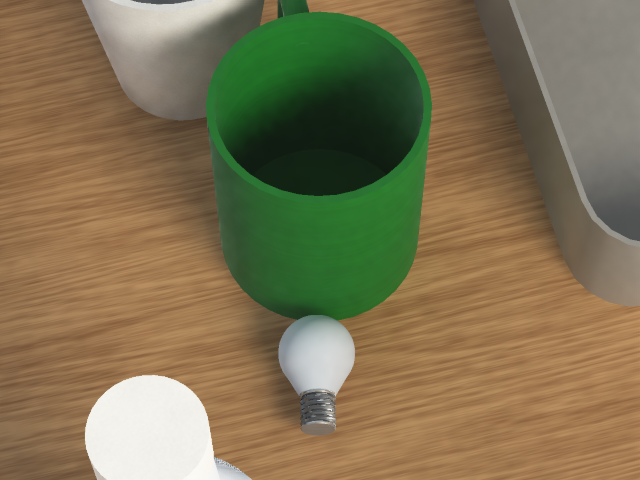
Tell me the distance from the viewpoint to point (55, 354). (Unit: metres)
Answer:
~0.664 m
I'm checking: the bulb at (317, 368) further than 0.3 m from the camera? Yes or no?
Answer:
Yes
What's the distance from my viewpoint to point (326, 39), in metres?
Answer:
~0.632 m
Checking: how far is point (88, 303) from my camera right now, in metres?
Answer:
~0.675 m
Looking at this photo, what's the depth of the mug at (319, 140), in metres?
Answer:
~0.698 m
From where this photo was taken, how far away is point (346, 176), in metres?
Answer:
~0.697 m
